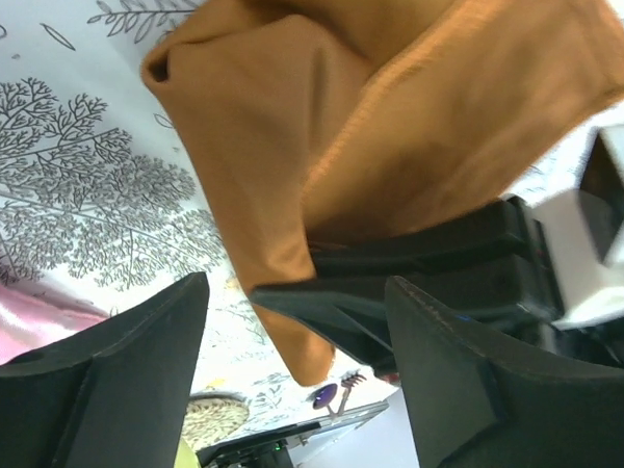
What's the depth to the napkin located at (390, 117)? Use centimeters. About 17.7 centimeters.
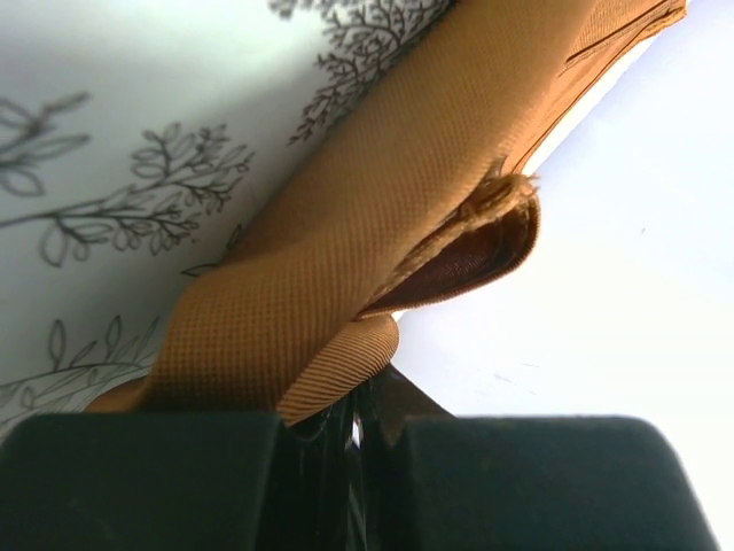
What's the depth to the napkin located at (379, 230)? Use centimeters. About 6.0 centimeters.
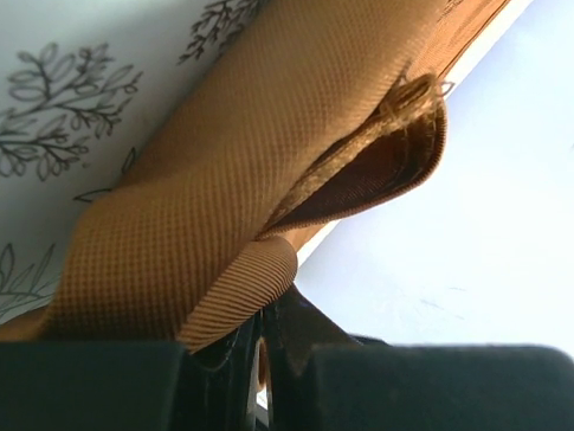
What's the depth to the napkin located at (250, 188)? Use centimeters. About 6.0 centimeters.
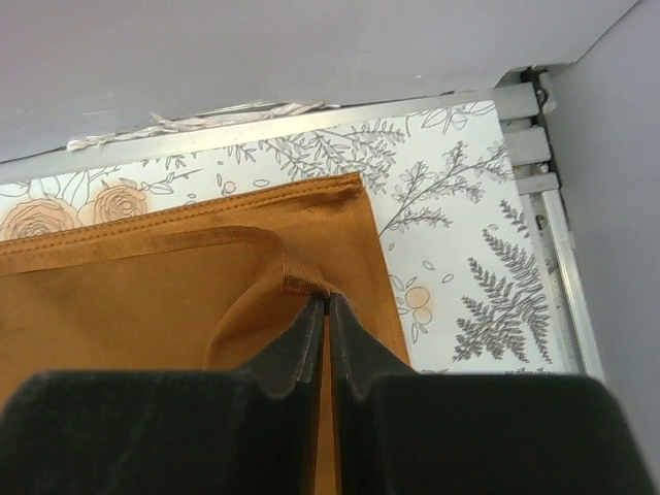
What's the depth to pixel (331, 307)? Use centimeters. About 12.8 centimeters.
